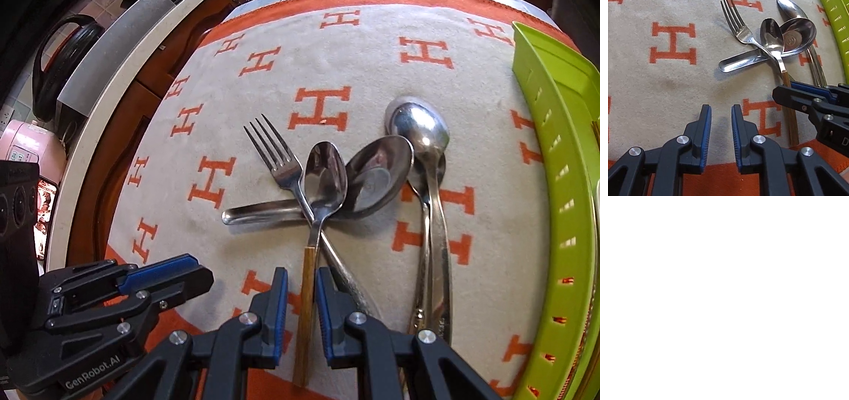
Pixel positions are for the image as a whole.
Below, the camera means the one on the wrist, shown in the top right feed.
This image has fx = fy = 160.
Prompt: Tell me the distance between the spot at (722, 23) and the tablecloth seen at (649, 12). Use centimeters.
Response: About 8.4 cm

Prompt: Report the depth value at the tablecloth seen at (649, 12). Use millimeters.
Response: About 135 mm

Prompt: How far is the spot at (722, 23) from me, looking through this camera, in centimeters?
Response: About 15.9 cm

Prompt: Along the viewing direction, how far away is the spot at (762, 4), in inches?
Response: About 7.0 in

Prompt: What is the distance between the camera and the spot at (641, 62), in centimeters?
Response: About 13.1 cm

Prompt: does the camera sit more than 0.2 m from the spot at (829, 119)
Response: No

